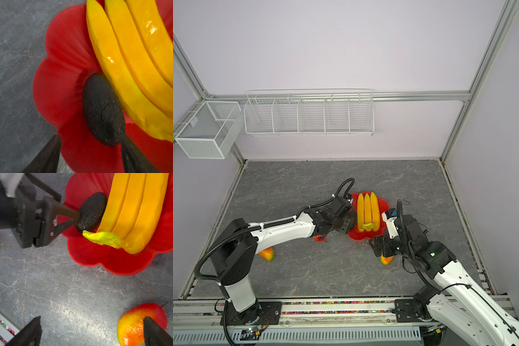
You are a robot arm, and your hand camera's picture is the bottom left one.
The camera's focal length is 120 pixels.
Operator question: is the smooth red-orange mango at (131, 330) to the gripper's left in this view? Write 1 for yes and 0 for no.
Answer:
0
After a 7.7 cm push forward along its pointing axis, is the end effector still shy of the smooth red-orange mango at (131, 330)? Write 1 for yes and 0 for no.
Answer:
0
